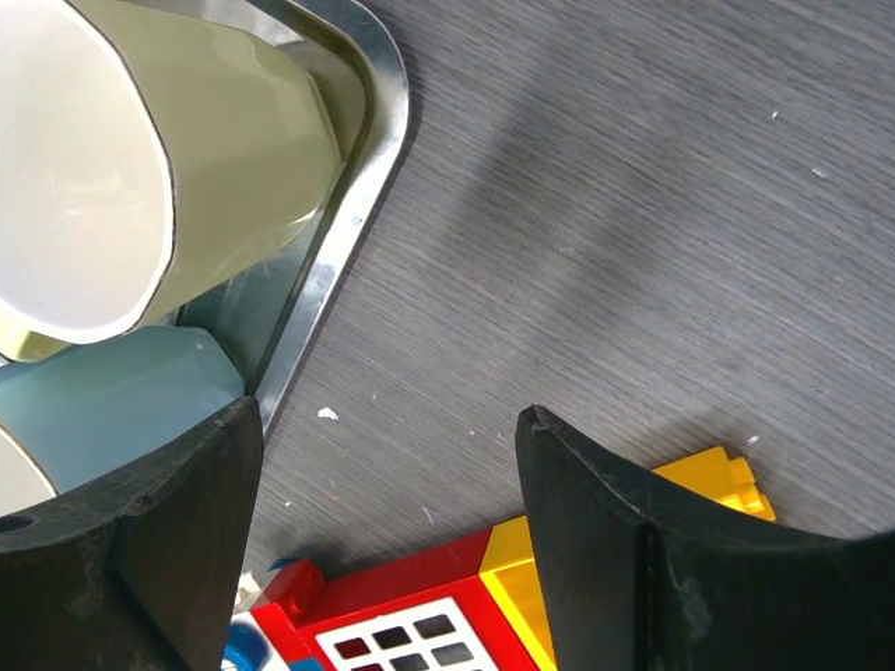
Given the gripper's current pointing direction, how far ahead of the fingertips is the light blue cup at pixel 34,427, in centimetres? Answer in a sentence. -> Only counting the approach direction, the light blue cup at pixel 34,427 is forward of the fingertip plane by 1.9 cm.
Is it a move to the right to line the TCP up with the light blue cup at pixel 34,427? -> No
